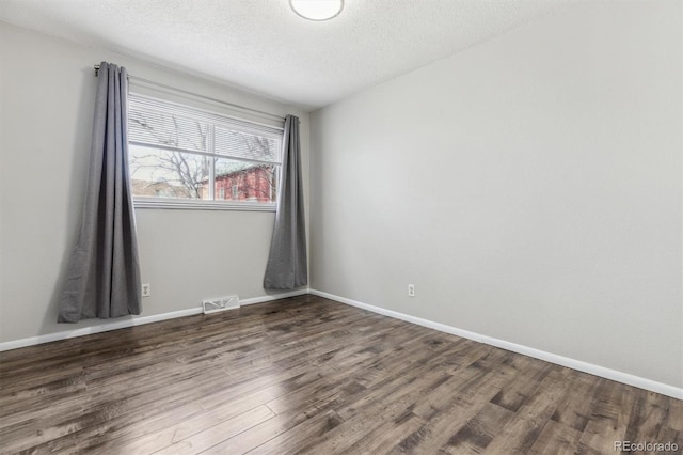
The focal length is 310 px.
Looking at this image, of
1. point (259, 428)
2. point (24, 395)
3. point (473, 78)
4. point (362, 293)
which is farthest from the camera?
point (362, 293)

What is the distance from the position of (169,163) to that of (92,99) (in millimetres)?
777

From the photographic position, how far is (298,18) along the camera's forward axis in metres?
2.28

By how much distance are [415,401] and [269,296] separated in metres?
2.57

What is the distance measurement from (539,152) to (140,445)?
9.56 ft

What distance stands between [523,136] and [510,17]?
0.85 m

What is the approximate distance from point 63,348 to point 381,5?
11.3 ft

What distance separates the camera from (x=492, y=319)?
8.35ft

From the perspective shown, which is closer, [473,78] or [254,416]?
[254,416]

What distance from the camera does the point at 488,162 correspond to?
101 inches

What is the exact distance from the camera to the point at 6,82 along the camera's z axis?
2.36 metres

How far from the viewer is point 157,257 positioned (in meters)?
3.07

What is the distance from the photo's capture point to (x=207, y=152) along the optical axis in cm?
342

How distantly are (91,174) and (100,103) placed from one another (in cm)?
61

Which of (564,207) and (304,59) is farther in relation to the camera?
(304,59)

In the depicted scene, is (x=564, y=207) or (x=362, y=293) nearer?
(x=564, y=207)

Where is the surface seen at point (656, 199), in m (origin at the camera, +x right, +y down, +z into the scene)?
(1.86, -0.17, 1.85)

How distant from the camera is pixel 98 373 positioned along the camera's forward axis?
2029 mm

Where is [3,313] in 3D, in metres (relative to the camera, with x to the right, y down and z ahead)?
(-2.55, 0.65, 2.36)

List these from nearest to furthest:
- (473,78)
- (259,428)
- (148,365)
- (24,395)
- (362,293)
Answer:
(259,428) < (24,395) < (148,365) < (473,78) < (362,293)

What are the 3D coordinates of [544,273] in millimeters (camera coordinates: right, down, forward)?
(1475, 337, 2273)

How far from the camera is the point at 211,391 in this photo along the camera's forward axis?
1.82m

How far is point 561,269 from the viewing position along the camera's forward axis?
220 centimetres
